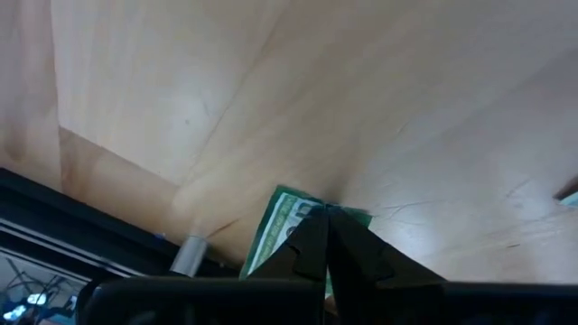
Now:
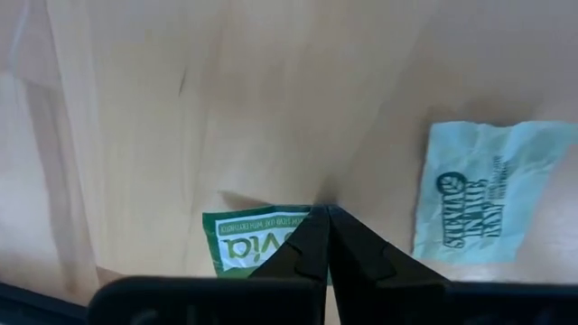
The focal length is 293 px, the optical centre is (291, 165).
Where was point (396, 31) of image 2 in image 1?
out of view
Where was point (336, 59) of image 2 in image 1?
out of view
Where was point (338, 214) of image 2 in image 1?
on the gripper
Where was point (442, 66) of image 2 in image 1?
out of view
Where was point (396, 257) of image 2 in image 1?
on the gripper
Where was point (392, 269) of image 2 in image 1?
on the gripper
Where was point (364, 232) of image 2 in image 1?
on the gripper
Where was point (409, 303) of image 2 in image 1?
on the gripper
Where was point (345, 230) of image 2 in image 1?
on the gripper
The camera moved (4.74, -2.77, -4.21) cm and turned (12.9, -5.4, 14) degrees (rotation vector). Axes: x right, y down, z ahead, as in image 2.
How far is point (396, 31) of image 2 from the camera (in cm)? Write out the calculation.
Match in image 1: out of view, so can't triangulate
Depth ~ 6.9 cm
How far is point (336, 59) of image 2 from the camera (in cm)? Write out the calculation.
Match in image 1: out of view, so can't triangulate
Depth ~ 7.4 cm
